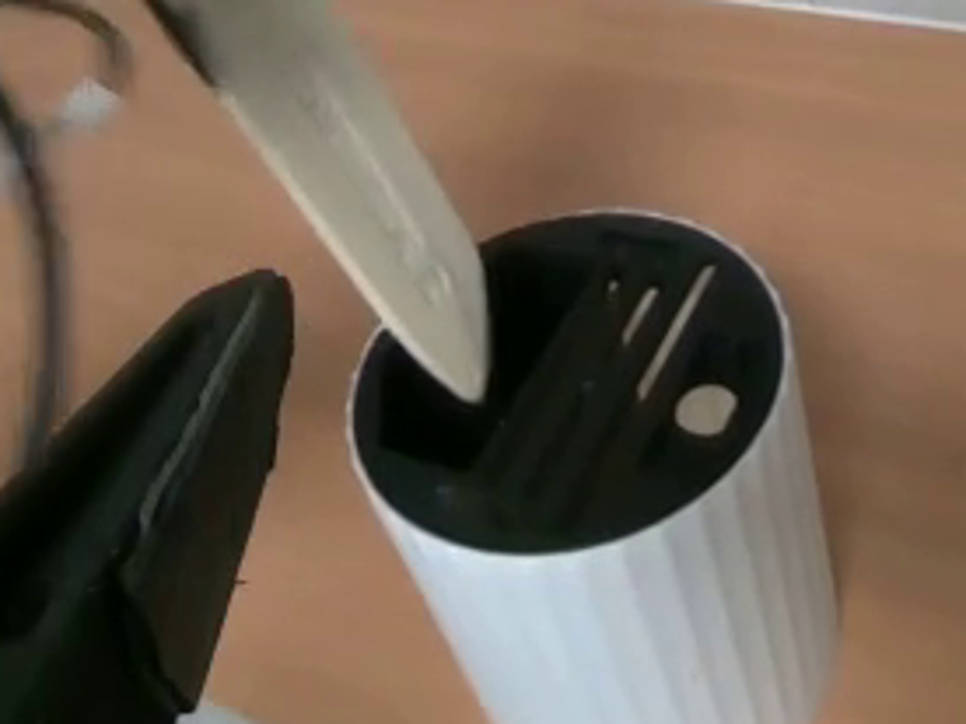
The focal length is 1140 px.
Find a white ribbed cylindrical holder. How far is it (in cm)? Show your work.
Location: (642, 645)
Opposite edges: (465, 672), (812, 489)
Span in pixels = √((812 − 465)² + (672 − 489)²) = 392 px
Actual span ≈ 13.4 cm
Depth = focal length × actual span ÷ span in pixels = 1140 × 13.4 ÷ 392 = 39.0 cm
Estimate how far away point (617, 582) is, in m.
0.338
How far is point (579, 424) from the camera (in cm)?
36.1
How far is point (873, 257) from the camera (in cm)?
66.6
